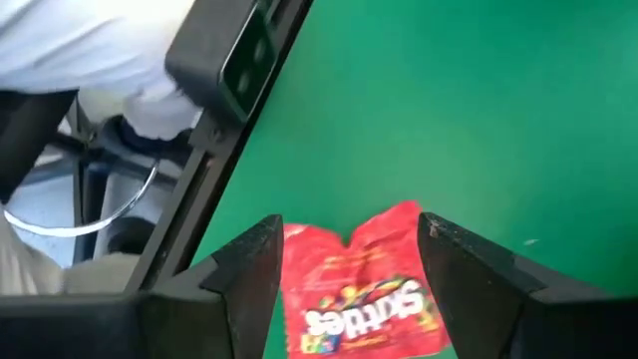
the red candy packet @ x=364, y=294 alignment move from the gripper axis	right by 11 millimeters; down by 49 millimeters
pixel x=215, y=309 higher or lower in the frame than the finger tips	lower
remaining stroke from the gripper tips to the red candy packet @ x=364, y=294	27 millimeters
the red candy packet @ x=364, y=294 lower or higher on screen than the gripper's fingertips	lower
